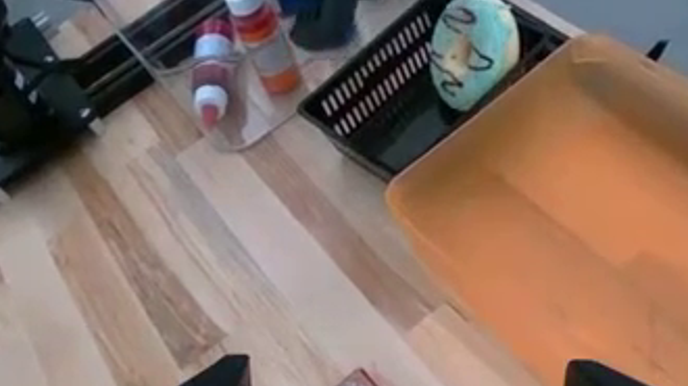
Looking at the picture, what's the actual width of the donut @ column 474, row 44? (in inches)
Best guess: 2.9 inches.
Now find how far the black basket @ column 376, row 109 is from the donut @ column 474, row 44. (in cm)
Approximately 9.6 centimeters.
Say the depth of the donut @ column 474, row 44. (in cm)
47.4 centimeters.
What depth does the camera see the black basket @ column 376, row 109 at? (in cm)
Close to 53.7 centimeters.
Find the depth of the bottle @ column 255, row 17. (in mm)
About 525 millimeters.
